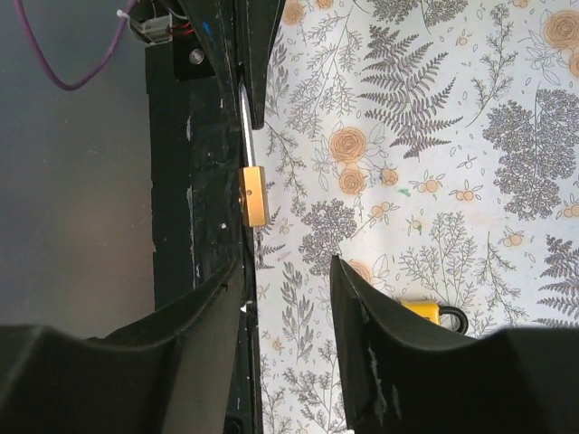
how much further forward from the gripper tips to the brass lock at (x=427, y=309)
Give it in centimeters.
7.0cm.
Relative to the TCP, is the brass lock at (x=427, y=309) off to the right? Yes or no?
Yes.
